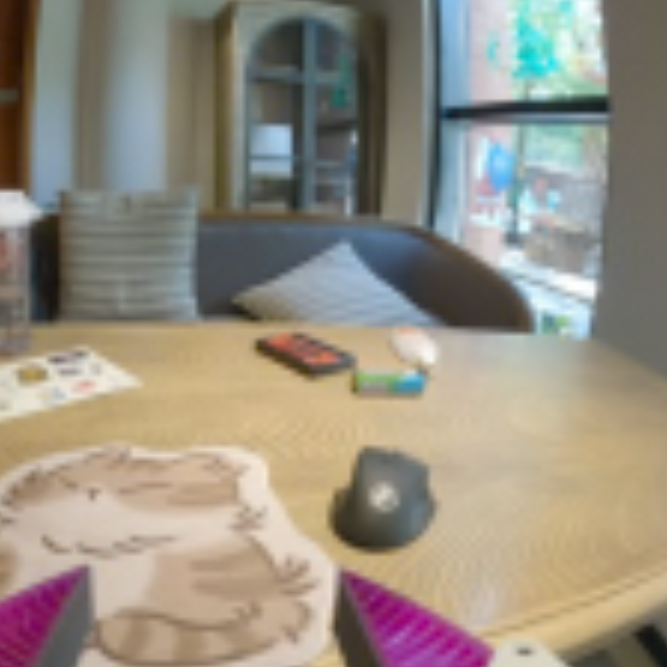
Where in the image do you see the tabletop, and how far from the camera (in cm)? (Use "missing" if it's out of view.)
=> (562, 473), 47.5 centimeters
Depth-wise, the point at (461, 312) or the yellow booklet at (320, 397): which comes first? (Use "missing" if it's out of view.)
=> missing
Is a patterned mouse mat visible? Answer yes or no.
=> yes
